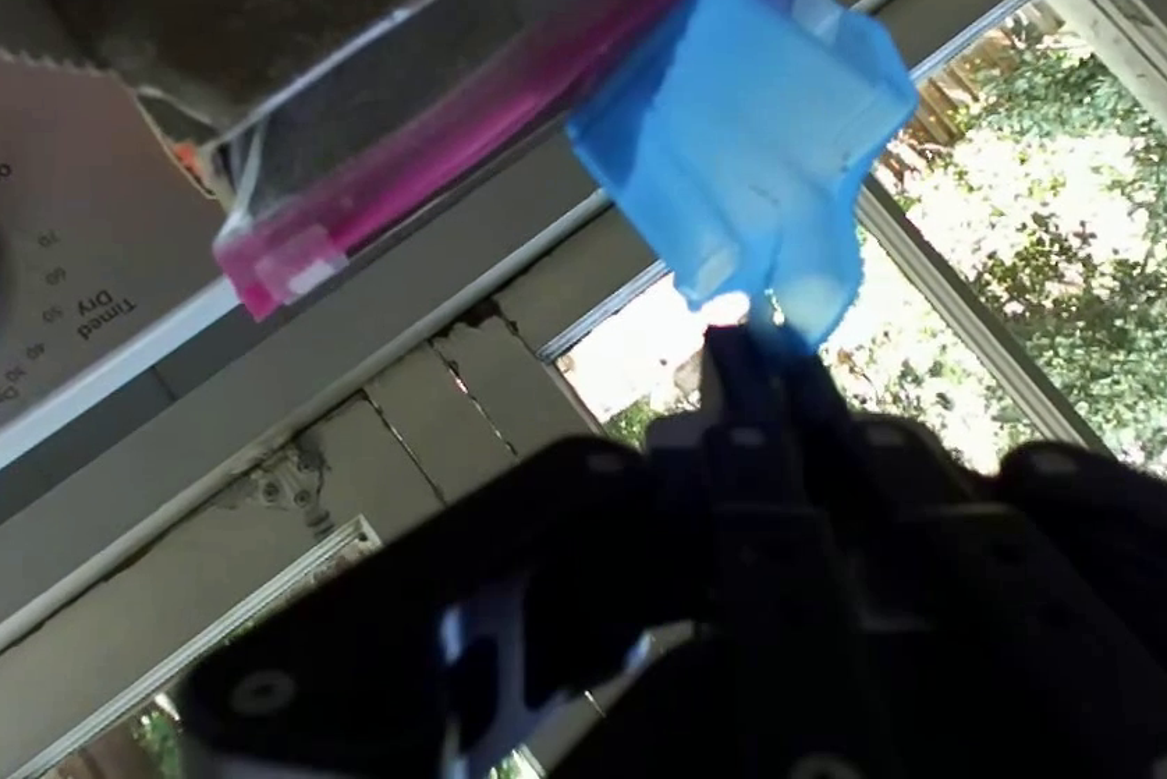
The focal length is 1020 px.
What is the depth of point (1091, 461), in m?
0.120
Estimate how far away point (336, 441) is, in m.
0.618
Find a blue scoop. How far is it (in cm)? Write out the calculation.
Location: (745, 114)
Edges: (666, 262), (883, 31)
Size in pixels = √((883 - 666)² + (262 - 31)²) = 317 px
Real size ≈ 4.8 cm
Distance from the camera = focal length × real size / size in pixels = 1020 × 4.8 / 317 = 15.4 cm
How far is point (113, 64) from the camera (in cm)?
15.5
